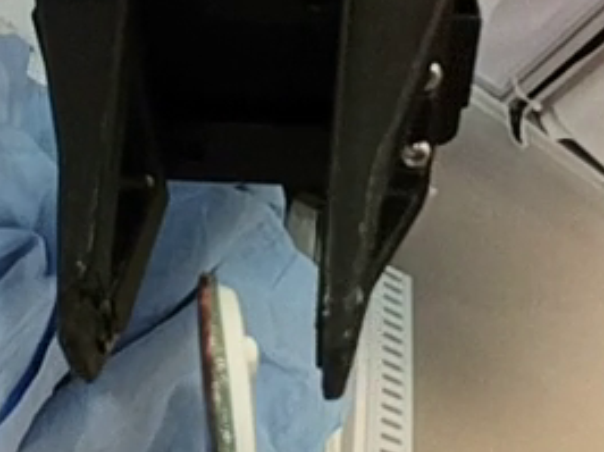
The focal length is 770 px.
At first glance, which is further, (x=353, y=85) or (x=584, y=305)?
(x=584, y=305)

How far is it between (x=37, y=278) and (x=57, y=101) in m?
0.13

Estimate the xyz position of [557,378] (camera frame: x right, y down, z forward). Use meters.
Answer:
(0.217, 0.132, 0.630)

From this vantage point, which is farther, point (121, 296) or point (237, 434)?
point (121, 296)

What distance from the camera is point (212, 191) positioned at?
40.5 centimetres

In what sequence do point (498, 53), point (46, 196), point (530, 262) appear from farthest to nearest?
1. point (498, 53)
2. point (530, 262)
3. point (46, 196)

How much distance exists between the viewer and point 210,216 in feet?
1.31

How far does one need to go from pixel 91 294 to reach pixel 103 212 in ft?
0.04

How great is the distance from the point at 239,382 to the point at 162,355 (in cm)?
27.1

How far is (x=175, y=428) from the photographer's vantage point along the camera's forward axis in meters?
0.36

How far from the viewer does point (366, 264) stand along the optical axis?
12.5 cm

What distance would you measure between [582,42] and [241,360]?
0.78 metres

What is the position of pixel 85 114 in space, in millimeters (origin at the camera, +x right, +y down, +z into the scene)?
(-38, -19, 130)

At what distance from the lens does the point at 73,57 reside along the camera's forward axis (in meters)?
0.13

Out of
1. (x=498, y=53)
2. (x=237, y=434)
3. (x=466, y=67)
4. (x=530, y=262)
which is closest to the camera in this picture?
(x=237, y=434)

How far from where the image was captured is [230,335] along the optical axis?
0.335 feet

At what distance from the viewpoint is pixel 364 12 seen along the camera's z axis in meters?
0.14

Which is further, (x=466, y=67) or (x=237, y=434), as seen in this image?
(x=466, y=67)

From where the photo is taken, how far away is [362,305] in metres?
0.13

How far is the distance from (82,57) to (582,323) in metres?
0.66

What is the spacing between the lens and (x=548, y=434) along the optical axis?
583mm

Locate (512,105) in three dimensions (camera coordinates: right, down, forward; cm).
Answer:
(24.0, -13.2, 85.2)

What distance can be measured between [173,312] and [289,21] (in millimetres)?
241
